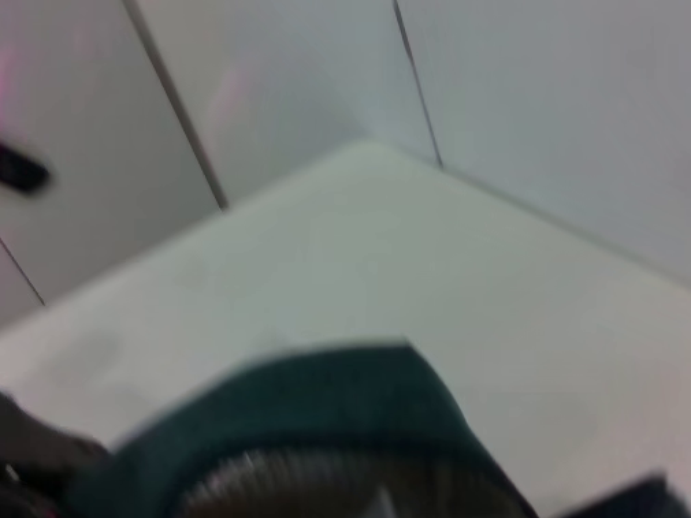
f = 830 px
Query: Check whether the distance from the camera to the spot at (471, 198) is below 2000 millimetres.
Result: Yes.
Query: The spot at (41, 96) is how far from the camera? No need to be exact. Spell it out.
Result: One thousand three hundred forty-six millimetres.
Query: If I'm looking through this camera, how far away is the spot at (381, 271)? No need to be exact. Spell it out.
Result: Six hundred twenty-four millimetres.
